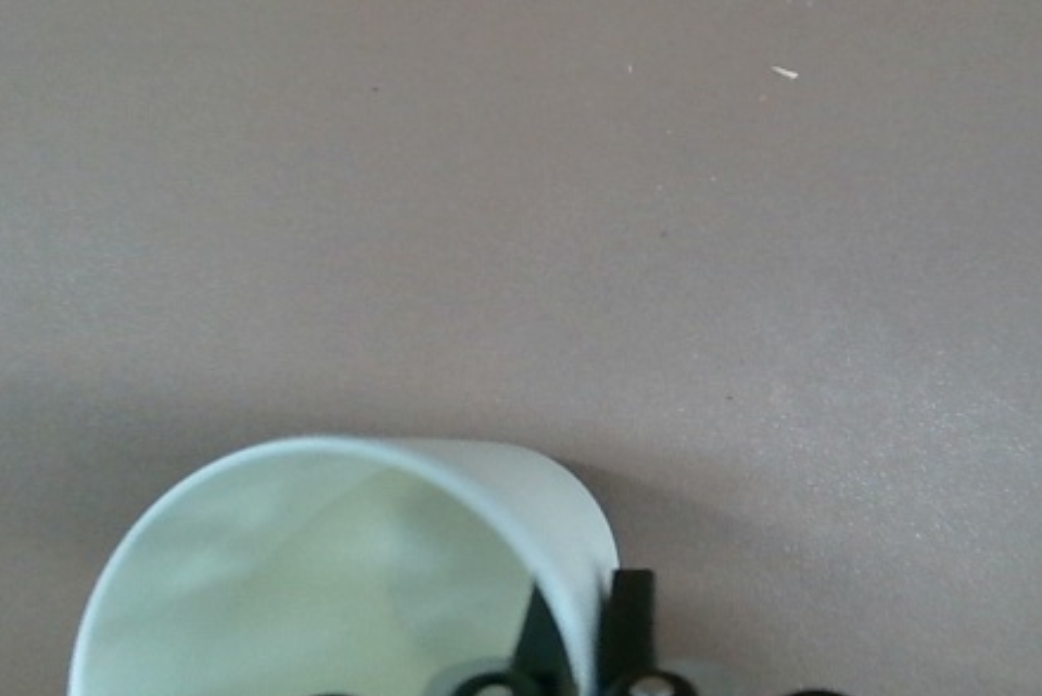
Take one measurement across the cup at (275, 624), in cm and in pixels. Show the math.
Physical size ≈ 8.0 cm
Endpoints: (85, 612), (595, 646)
Size in pixels = √((595 − 85)² + (646 − 612)²) = 511 px
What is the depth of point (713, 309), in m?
0.22
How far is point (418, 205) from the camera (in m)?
0.23
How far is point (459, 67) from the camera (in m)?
0.23
